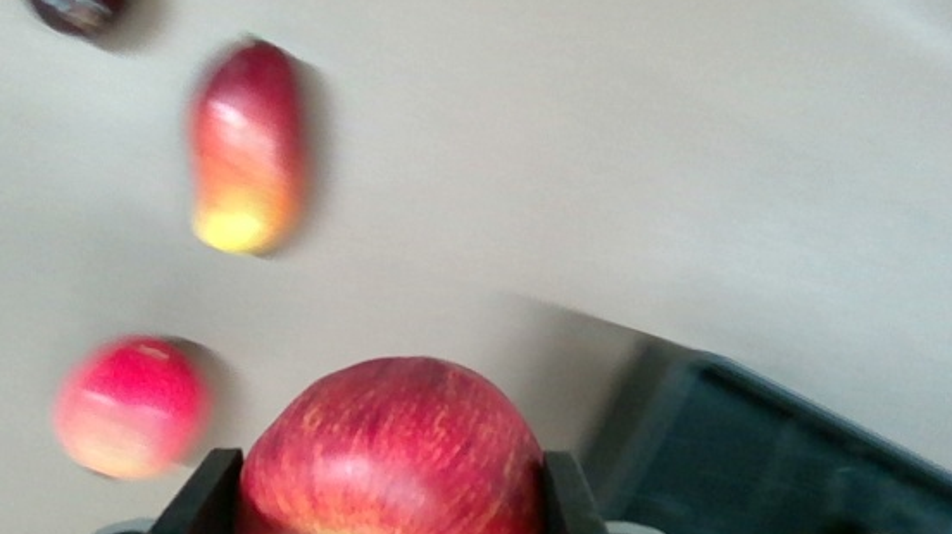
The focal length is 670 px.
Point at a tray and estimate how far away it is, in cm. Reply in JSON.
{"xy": [740, 455], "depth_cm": 40.7}
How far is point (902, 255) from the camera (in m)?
0.396
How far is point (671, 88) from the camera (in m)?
0.398
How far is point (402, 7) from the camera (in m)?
0.403
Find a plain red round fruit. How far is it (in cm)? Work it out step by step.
Position in the image: (133, 405)
Edge pixels: (88, 358), (179, 463)
Size in pixels = √((179 - 88)² + (463 - 358)²) = 139 px
Actual size ≈ 8.0 cm
Depth = focal length · actual size / size in pixels = 670 · 8.0 / 139 = 38.6 cm
